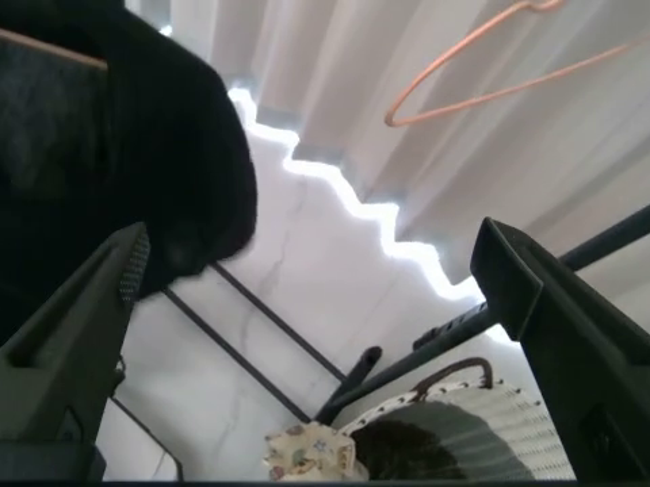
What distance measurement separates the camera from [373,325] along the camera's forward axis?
123.0cm

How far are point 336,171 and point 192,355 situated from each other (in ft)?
2.500

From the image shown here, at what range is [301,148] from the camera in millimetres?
1455

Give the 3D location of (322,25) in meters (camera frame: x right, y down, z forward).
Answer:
(-0.010, -0.611, 1.219)

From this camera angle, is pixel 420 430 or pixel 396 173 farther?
pixel 396 173

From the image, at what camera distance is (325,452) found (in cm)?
56.0

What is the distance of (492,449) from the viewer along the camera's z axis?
874mm

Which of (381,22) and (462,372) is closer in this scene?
(462,372)

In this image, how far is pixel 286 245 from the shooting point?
1.268m

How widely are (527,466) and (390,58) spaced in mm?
952

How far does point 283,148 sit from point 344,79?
1.076ft

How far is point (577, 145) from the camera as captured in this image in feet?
3.223

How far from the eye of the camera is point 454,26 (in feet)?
3.215

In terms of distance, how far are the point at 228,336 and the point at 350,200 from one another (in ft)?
1.954

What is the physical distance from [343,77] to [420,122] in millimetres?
247

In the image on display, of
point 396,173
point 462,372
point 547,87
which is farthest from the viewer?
point 396,173

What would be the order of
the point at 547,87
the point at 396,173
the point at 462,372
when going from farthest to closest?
the point at 396,173
the point at 547,87
the point at 462,372

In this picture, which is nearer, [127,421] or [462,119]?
[127,421]

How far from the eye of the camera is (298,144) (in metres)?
1.452

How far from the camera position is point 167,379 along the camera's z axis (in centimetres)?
98.5

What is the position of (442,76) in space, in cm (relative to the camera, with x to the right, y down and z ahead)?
(26.4, -38.5, 103.6)

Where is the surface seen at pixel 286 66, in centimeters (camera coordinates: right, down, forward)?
(-12.3, -54.5, 133.7)

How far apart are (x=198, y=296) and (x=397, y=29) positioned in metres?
0.828
